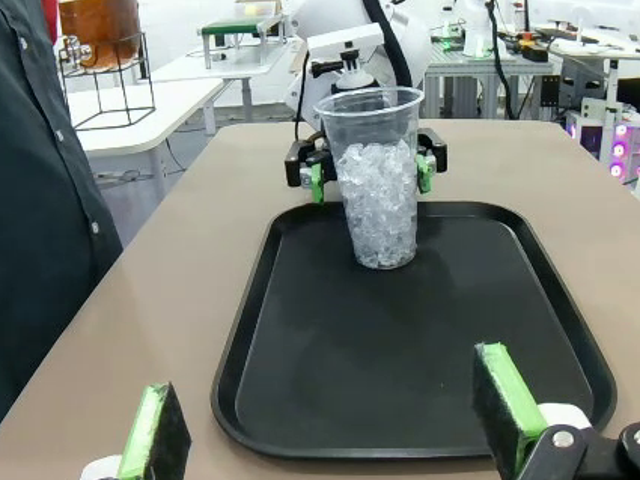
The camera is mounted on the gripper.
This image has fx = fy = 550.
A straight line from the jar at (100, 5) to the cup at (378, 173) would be 30 in long.
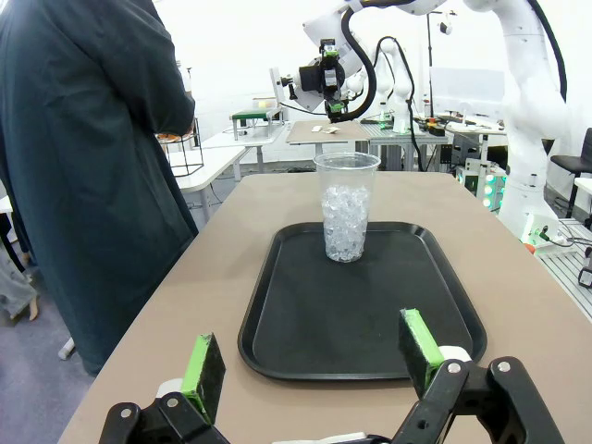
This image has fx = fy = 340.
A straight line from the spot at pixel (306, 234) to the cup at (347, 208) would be 6 in long.
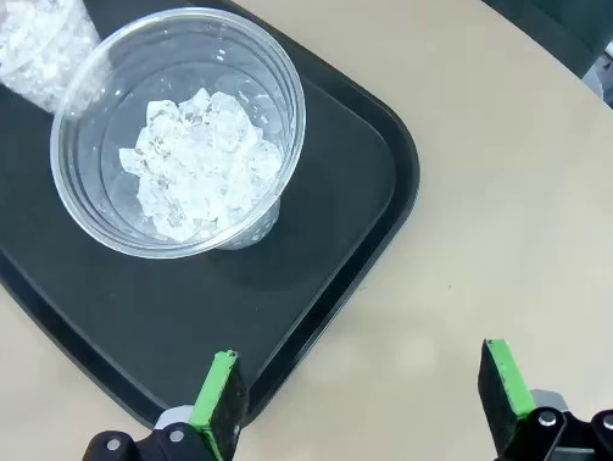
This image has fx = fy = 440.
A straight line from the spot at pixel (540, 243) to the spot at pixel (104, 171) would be 11 in long.
